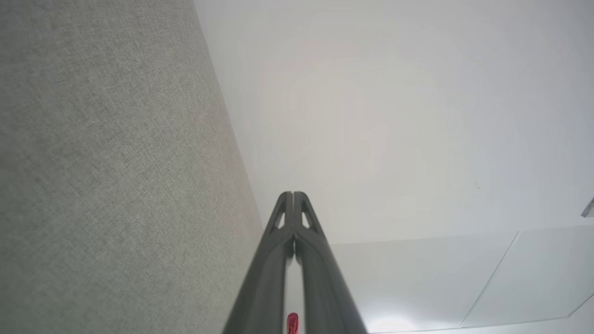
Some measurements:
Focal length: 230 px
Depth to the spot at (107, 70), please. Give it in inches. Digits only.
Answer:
6.3
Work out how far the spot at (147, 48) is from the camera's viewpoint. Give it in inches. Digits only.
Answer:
8.0
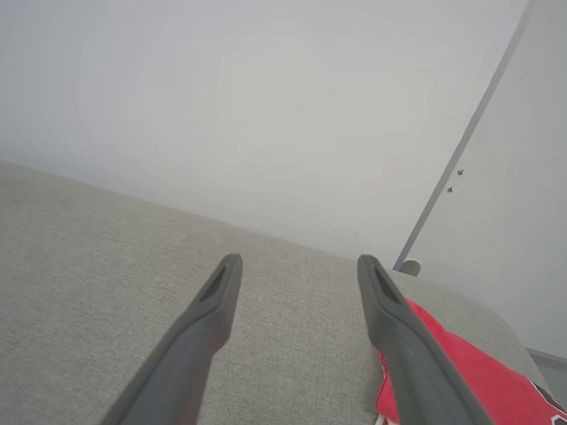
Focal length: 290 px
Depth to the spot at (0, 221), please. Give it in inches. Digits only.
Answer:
13.0
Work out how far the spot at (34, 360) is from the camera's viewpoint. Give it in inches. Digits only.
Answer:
8.3
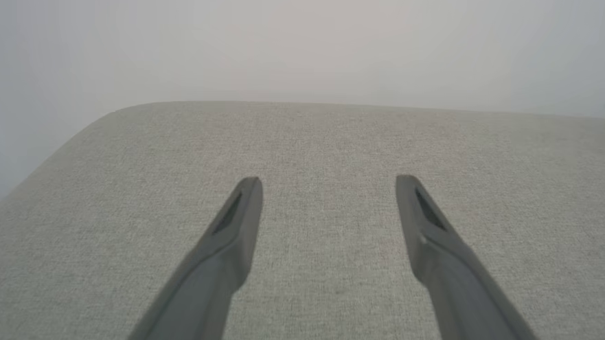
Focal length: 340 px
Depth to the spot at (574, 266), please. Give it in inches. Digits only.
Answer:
9.0
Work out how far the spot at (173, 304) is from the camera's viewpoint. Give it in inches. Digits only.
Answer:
2.8
